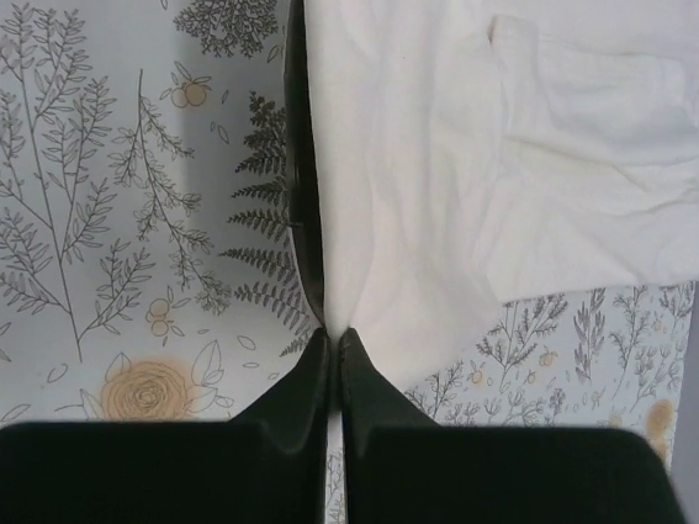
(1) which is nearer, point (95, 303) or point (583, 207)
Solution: point (95, 303)
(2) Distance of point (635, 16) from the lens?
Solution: about 344 millimeters
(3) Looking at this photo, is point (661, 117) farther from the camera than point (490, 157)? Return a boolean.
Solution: true
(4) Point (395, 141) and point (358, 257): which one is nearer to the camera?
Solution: point (358, 257)
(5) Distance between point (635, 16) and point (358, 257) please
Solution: about 307 millimeters
